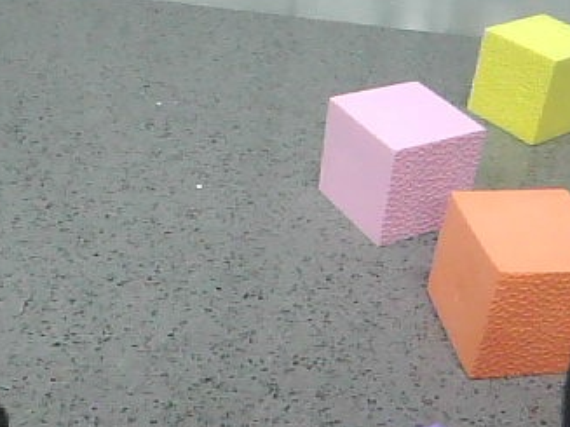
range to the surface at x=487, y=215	37.2 cm
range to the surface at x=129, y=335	37.9 cm
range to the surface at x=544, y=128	55.9 cm
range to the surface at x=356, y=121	44.1 cm
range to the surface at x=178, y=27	67.4 cm
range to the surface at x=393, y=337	39.2 cm
